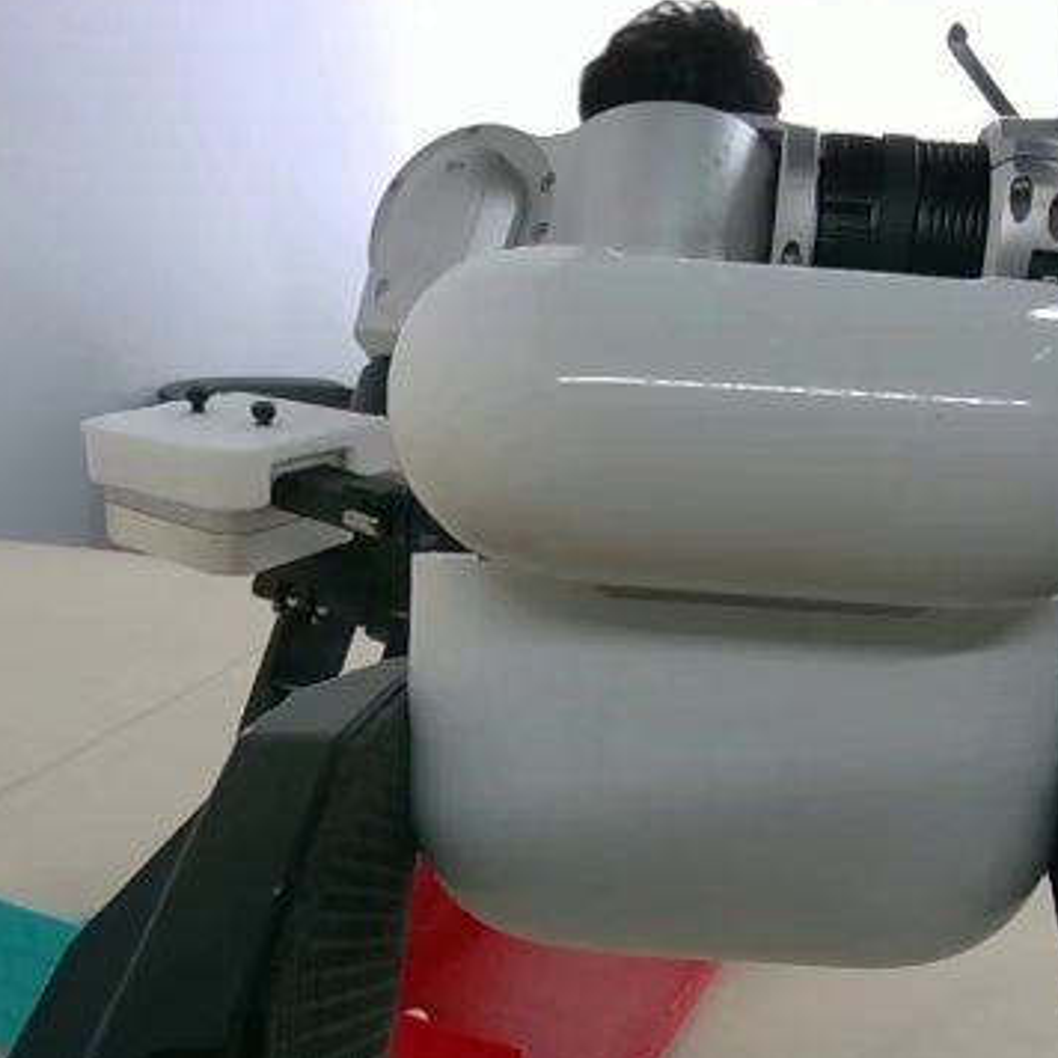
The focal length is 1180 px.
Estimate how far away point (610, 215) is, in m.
0.242
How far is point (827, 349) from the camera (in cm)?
7.5
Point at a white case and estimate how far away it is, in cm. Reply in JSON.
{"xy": [777, 640], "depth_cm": 8.5}
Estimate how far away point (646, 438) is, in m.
0.074
